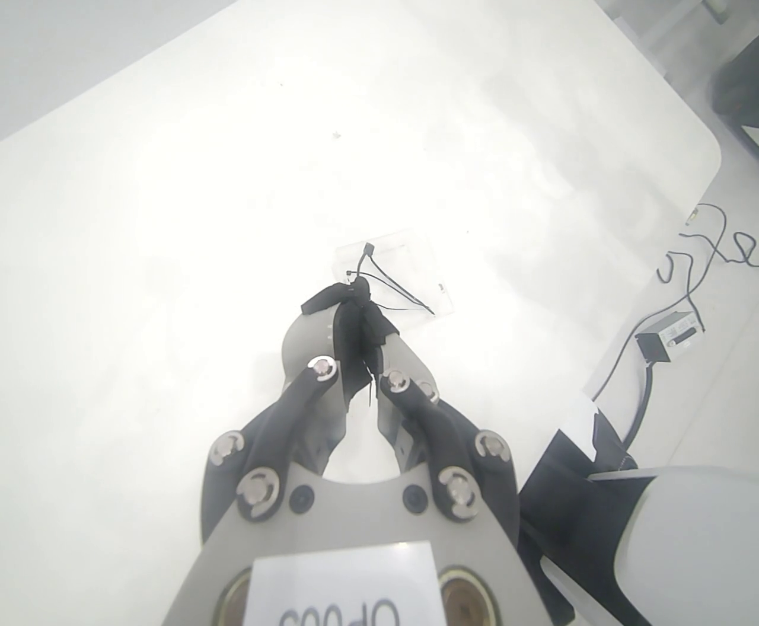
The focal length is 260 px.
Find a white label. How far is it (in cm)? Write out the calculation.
Pixel: (380, 585)
Edges: (250, 583), (437, 583)
Apparent span = 437 - 250 = 187 px
True span ≈ 3.4 cm
Depth = focal length · true span / apparent span = 260 · 3.4 / 187 = 4.7 cm
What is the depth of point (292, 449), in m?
0.072
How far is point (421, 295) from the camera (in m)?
0.293
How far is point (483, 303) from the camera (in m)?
0.306
